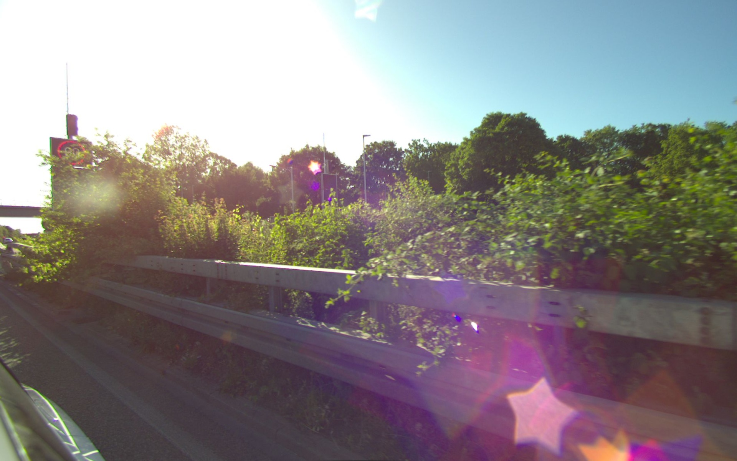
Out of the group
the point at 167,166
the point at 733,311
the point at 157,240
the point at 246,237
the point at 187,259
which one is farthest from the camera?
the point at 167,166

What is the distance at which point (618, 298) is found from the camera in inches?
68.7

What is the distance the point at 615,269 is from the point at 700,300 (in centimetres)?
34

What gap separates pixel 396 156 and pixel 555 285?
7202cm

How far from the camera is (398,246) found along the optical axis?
4.29m

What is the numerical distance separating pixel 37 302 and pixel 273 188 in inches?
2519

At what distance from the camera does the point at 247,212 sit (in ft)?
22.6

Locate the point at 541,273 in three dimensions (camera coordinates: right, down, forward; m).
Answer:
(1.04, 0.25, 2.22)

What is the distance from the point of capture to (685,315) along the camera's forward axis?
5.19 ft

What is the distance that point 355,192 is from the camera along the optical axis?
245 feet

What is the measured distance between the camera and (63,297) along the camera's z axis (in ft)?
25.6

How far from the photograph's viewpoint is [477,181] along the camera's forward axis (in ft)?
137

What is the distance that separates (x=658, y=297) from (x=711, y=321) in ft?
0.64

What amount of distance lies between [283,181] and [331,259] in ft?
224

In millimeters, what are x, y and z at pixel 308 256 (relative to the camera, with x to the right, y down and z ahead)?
(-719, 350, 5045)

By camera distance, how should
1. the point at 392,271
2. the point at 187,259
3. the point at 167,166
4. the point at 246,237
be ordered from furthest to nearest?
1. the point at 167,166
2. the point at 246,237
3. the point at 187,259
4. the point at 392,271

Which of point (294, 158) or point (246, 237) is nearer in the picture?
point (246, 237)

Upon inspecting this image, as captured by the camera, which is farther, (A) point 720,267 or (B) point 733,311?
(A) point 720,267

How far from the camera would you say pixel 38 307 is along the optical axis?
8.35m

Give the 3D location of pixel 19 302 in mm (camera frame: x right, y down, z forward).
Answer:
(-8150, 1690, 9103)

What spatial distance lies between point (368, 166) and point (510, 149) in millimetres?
34550

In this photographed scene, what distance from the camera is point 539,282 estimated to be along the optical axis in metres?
2.27

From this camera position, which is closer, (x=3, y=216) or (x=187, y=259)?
(x=187, y=259)
